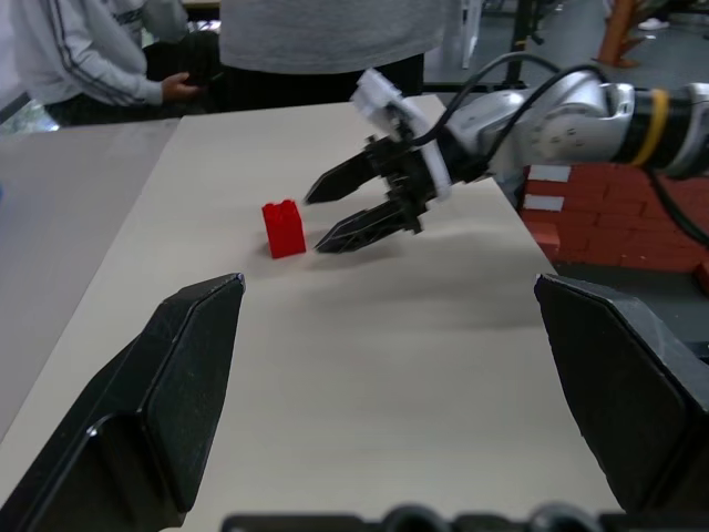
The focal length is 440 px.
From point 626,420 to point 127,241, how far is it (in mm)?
434

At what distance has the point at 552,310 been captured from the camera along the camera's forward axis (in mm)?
94

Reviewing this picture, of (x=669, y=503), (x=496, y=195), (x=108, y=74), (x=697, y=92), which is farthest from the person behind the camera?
(x=108, y=74)

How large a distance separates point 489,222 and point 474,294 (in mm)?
96

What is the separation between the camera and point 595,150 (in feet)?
1.036

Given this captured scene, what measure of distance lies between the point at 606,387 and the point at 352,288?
0.271 metres

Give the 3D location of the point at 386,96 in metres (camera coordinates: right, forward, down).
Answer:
(0.024, 0.321, -0.126)

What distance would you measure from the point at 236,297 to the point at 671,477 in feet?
0.271

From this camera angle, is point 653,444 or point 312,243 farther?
point 312,243

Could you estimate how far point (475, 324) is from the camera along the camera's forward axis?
0.307 m

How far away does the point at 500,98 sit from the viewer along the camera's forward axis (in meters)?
0.339

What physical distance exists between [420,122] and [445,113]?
0.065 ft

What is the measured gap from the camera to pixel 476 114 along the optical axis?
339 millimetres

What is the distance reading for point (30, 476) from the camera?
0.054 meters

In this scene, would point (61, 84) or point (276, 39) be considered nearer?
point (276, 39)

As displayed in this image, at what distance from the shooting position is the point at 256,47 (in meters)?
0.758

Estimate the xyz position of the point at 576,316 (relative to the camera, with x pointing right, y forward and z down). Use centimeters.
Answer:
(4.4, 8.5, 0.9)

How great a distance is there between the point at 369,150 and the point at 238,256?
0.145 meters

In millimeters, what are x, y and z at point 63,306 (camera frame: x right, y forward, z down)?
(-233, 350, 31)

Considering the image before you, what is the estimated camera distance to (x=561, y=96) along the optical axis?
12.20 inches

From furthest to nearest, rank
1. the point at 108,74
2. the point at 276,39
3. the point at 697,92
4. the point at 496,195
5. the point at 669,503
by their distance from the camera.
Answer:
the point at 108,74 > the point at 276,39 > the point at 496,195 > the point at 697,92 > the point at 669,503

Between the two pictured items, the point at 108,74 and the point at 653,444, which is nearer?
the point at 653,444

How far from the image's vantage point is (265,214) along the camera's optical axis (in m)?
0.356
